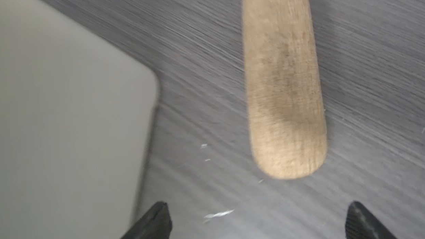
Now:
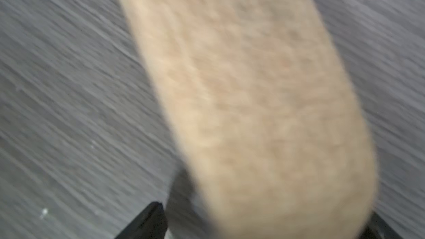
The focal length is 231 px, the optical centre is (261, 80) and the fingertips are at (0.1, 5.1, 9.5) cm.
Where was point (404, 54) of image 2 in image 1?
[377, 55]
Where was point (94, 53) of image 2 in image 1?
[221, 68]
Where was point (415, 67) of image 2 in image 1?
[384, 61]
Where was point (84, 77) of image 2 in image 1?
[218, 80]
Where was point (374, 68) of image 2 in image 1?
[362, 63]
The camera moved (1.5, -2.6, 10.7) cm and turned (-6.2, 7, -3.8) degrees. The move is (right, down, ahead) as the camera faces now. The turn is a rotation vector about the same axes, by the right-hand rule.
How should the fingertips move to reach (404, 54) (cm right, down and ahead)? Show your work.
Same point in image 1: (377, 55)
Lens distortion: small
Corrected for the turn = (377, 55) rotated by (6.2, -7, 3.8) degrees = (347, 38)
Disparity in x = 347 − 404 = -57 px
Pixels from centre = 347 − 261 = 86 px
Depth = (focal length × move right − pixels from centre × move ahead) / disparity = (231 × 1.5 − 86 × 10.7) / (-57) = (346.5 − 920.2) / (-57) = -573.7 / (-57) = 10.1 cm
Right of the camera = (x − centre x) × depth / focal length = (404 − 261) × 10.1 / 231 = 6.3 cm
Down from the camera = (y − centre y) × depth / focal length = (54 − 80) × 10.1 / 231 = -1.1 cm
From the fingertips = (right, down, depth) − fingertips = (6.3, -1.1, 10.1) − (0.1, 5.1, 9.5) = (6.2, -6.2, 0.6) cm
Would closing now pinch that exact spot? no
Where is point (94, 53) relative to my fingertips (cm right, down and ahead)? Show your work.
Same point in image 1: (221, 68)
Lens distortion: small
Corrected for the turn = (221, 68) rotated by (6.2, -7, 3.8) degrees = (192, 38)
Disparity in x = 192 − 94 = 98 px
Pixels from centre = 192 − 261 = -69 px
Depth = (focal length × move right − pixels from centre × move ahead) / disparity = (231 × 1.5 − (-69) × 10.7) / 98 = (346.5 − (-738.3)) / 98 = 1084.8 / 98 = 11.1 cm
Right of the camera = (x − centre x) × depth / focal length = (94 − 261) × 11.1 / 231 = -8.0 cm
Down from the camera = (y − centre y) × depth / focal length = (53 − 80) × 11.1 / 231 = -1.3 cm
From the fingertips = (right, down, depth) − fingertips = (-8.0, -1.3, 11.1) − (0.1, 5.1, 9.5) = (-8.1, -6.4, 1.6) cm
Would closing now pinch that exact spot? no
